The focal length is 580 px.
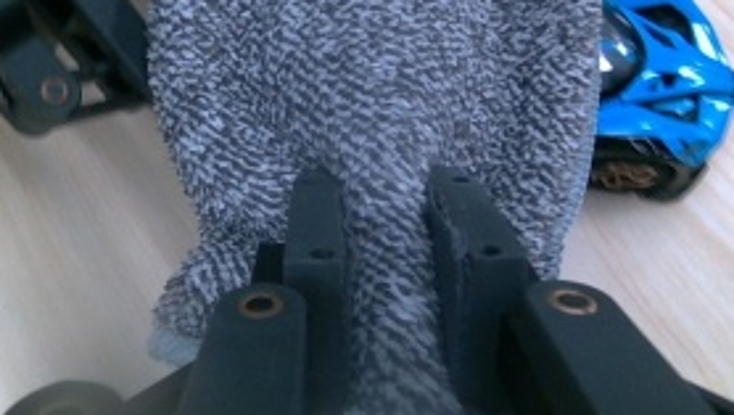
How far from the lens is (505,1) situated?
127 millimetres

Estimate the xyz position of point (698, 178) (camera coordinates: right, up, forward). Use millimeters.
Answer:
(91, 8, 163)

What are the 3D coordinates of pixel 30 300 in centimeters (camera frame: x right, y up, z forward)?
(-9.1, -2.5, 15.0)

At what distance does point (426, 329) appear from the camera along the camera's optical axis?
87 mm

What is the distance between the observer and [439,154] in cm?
10.3

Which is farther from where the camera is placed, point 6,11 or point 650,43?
point 650,43

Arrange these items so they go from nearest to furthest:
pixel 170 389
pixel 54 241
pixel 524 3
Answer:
pixel 170 389 < pixel 524 3 < pixel 54 241

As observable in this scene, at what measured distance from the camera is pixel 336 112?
0.338ft

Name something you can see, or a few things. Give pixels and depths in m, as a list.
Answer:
- grey knitted sock (365,33): 0.112 m
- small blue toy car (661,83): 0.160 m

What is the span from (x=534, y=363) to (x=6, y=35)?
106mm

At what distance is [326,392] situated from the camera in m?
0.076

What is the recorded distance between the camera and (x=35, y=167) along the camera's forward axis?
0.531 ft

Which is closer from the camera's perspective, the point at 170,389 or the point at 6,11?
the point at 170,389

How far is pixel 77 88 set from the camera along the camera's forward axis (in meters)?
0.110

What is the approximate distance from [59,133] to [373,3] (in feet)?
0.354

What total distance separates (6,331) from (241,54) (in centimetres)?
10.1

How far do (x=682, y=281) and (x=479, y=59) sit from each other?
0.306 ft

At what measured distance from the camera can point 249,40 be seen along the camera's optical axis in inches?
4.43
